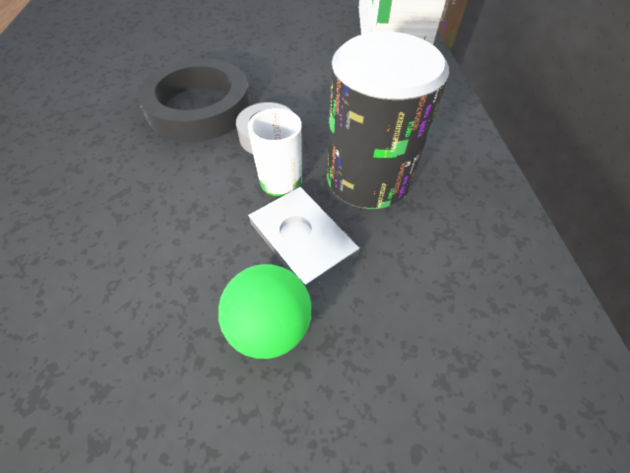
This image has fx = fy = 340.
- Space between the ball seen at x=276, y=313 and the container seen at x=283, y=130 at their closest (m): 0.086
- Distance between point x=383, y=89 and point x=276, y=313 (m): 0.141
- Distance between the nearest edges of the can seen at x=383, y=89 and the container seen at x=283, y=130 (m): 0.021
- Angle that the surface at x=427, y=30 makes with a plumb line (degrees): 0
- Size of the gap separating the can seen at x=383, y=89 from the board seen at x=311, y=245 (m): 0.022
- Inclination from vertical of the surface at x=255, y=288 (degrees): 83
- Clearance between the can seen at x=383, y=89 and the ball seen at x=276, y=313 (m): 0.091
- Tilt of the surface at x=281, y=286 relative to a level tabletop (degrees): 25
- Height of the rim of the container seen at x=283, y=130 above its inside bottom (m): 0.057
